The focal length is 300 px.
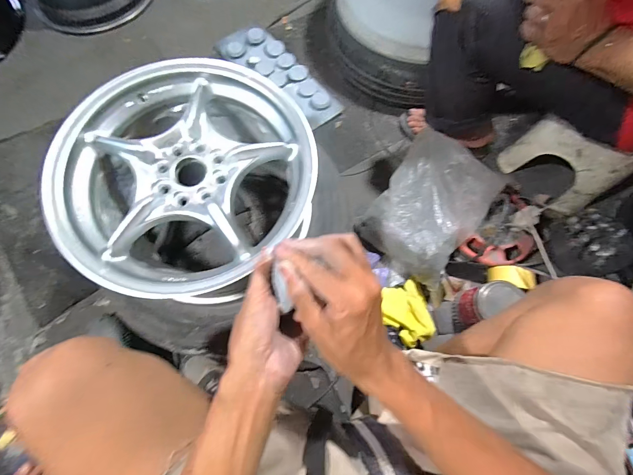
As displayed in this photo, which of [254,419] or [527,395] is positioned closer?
[254,419]

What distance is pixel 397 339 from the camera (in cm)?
64.7

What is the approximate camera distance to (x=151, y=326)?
1.867ft

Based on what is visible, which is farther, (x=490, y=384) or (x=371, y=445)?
(x=490, y=384)

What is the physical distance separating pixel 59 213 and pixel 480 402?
25.12 inches

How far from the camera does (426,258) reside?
0.678 m

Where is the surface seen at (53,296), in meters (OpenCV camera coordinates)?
(-0.656, 0.148, 0.755)

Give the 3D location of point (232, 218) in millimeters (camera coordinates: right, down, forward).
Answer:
(-131, -29, 470)

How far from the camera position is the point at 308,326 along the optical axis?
27.6 centimetres

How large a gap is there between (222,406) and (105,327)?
49.7cm

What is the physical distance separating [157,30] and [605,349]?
137.8 cm

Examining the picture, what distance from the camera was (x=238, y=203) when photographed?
809 millimetres

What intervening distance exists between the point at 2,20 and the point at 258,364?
1.624m

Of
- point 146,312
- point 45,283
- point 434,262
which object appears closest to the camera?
point 146,312

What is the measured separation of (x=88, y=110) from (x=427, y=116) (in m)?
0.698

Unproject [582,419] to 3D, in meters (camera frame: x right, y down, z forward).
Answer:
(0.270, 0.185, 0.309)

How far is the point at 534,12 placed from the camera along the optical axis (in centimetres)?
44.1

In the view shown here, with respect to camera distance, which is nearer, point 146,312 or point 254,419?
point 254,419

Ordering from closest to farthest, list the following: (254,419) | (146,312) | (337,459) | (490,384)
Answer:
1. (254,419)
2. (337,459)
3. (490,384)
4. (146,312)

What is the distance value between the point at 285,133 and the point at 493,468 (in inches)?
20.06

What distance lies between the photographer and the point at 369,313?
0.262 metres

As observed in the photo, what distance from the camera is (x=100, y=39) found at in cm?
102.2

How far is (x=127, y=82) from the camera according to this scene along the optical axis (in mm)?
498
